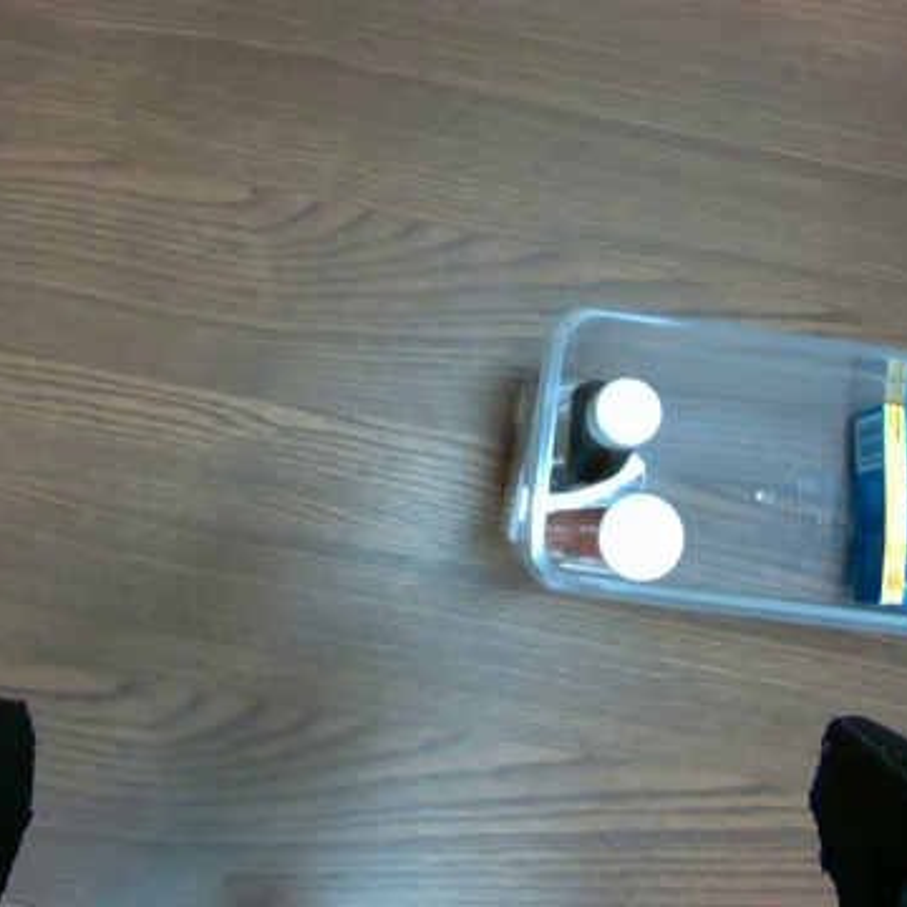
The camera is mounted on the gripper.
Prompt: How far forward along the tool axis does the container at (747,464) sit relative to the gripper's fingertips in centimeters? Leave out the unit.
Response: 36.2

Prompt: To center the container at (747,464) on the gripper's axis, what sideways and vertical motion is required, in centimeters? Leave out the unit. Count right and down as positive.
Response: (19.3, 14.6)

